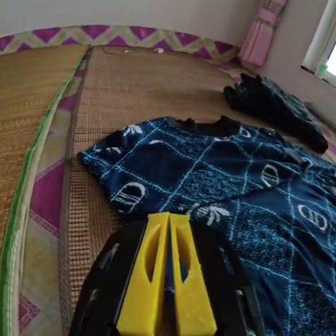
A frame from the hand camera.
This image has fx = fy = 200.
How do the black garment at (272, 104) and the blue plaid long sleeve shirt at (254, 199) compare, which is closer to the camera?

Pretty sure it's the blue plaid long sleeve shirt.

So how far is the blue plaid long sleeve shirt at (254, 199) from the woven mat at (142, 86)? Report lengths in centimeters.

I'd say 66.1cm.

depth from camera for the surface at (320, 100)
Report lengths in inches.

Estimated at 55.4in.

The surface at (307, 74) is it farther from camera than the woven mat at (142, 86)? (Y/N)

Y

